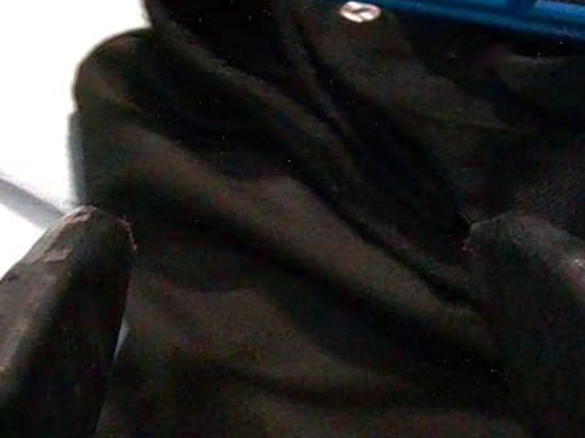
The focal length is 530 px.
- Work out which of the spot at [342, 101] and the spot at [525, 282] is closer to the camera. Reply in plain English.
- Pretty sure it's the spot at [525, 282].
- how far is it the spot at [420, 303] to the spot at [537, 209]
Reply in plain English.
- I get 0.038 m.
- Depth estimate for the spot at [537, 209], please. Reply in plain English.
- I'd say 0.138 m.
- Less than 0.1 m from the camera: is that where the spot at [171, 193] is? (yes/no)
- no
- What distance separates the spot at [525, 282] from the spot at [171, 193]? Reply in plain English.
- Somewhere around 0.098 m.
